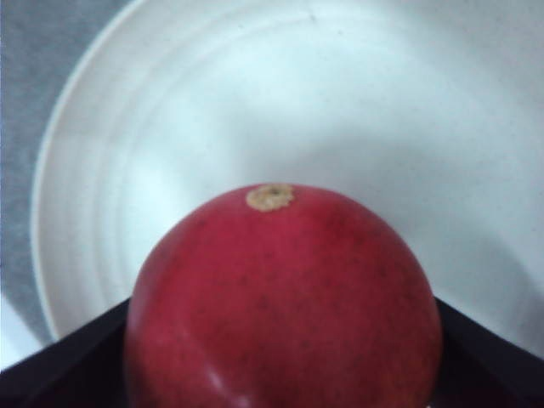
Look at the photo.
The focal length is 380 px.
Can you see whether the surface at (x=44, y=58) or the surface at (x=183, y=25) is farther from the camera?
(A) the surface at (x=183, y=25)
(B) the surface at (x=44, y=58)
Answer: (B) the surface at (x=44, y=58)
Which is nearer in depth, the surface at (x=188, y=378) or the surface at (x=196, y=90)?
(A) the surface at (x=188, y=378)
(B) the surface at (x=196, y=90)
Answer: (A) the surface at (x=188, y=378)
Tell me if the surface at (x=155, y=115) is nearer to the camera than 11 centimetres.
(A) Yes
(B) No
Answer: (B) No
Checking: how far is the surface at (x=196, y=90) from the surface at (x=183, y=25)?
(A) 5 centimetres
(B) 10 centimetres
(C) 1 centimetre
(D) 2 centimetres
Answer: (D) 2 centimetres
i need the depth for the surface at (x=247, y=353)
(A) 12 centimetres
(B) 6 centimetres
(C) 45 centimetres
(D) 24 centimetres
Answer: (B) 6 centimetres
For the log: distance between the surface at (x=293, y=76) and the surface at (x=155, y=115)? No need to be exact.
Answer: 5 centimetres
